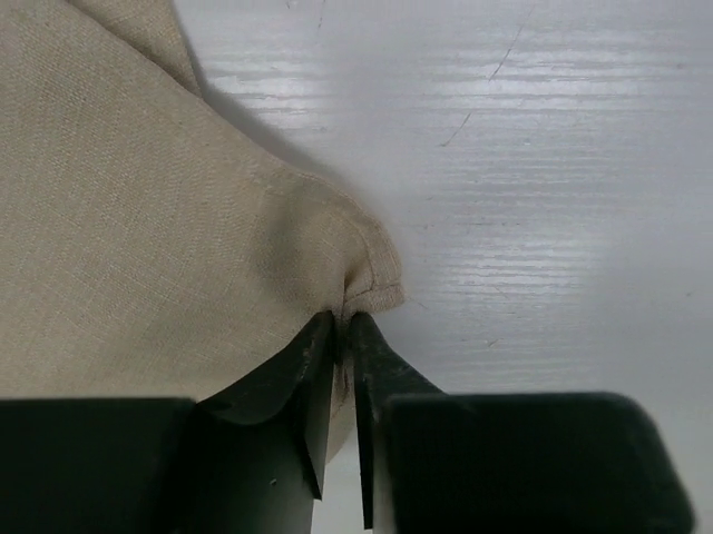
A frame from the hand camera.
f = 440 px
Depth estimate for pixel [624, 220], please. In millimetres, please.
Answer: 135 millimetres.
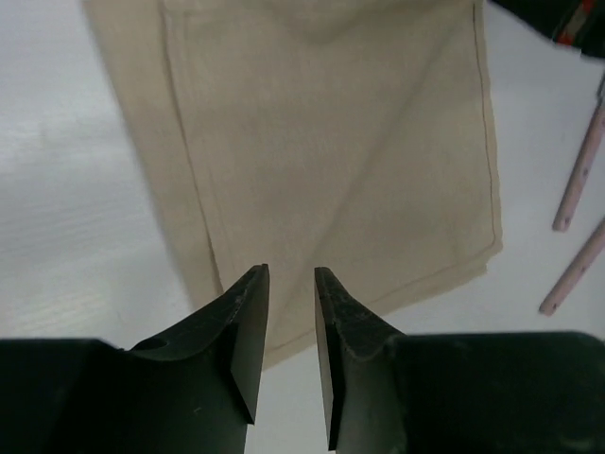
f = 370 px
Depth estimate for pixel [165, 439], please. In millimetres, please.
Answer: 53 millimetres.
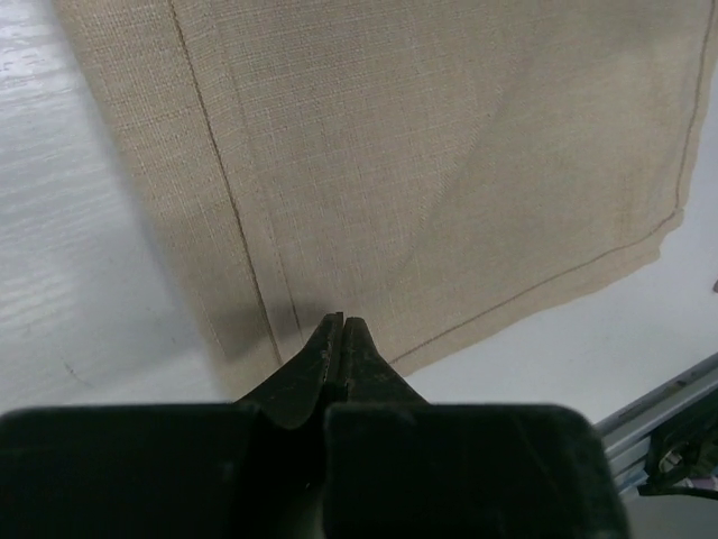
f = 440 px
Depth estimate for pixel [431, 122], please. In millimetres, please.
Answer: 159 millimetres.
